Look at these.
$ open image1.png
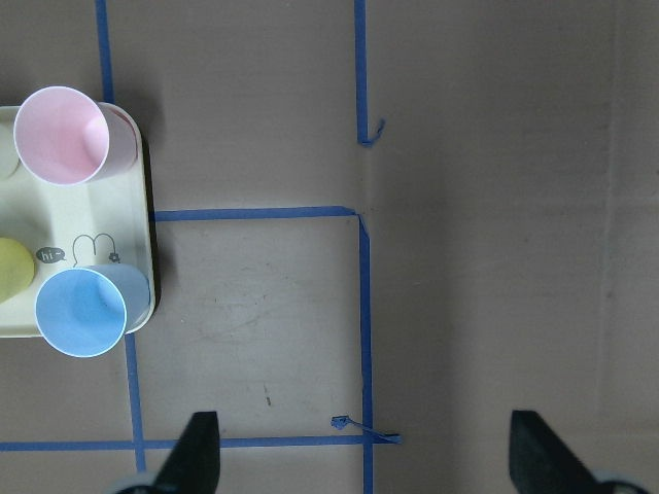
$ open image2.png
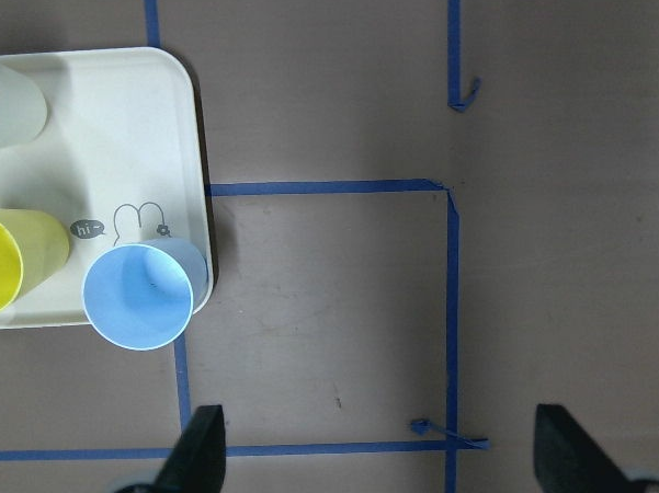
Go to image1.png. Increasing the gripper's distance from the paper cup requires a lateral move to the right.
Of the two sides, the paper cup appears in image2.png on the left.
